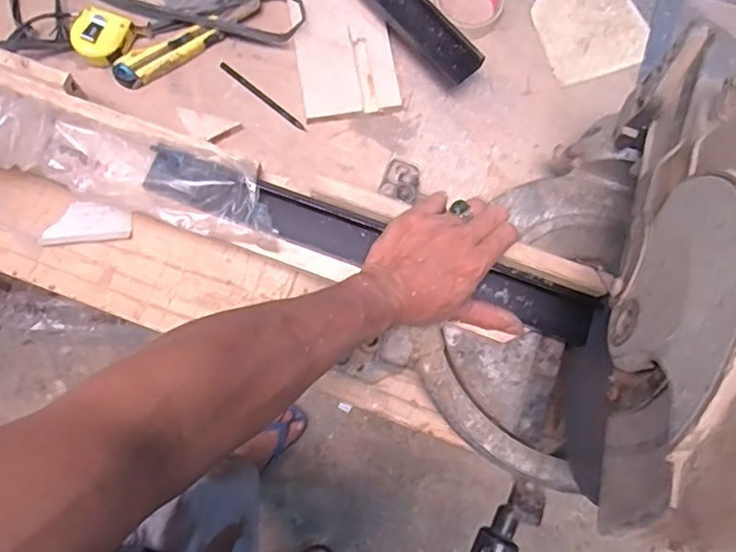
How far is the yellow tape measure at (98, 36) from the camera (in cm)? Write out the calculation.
Edge pixels: (74, 19), (127, 52)
Physical span across the view ≈ 7.7 cm
Apparent span = √((127 - 74)² + (52 - 19)²) = 62 px
Focal length ≈ 540 px
Depth = focal length × physical span / apparent span = 540 × 7.7 / 62 = 67.1 cm
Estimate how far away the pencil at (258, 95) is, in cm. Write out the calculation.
Edge pixels: (220, 63), (306, 131)
Physical span across the view ≈ 13.5 cm
Apparent span = √((306 - 220)² + (131 - 63)²) = 110 px
Depth = focal length × physical span / apparent span = 540 × 13.5 / 110 = 66.3 cm
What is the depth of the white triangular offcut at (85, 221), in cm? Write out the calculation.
Edge pixels: (39, 238), (132, 231)
Physical span across the view ≈ 10.9 cm
Apparent span = √((132 - 39)² + (238 - 231)²) = 93 px
Depth = focal length × physical span / apparent span = 540 × 10.9 / 93 = 63.3 cm
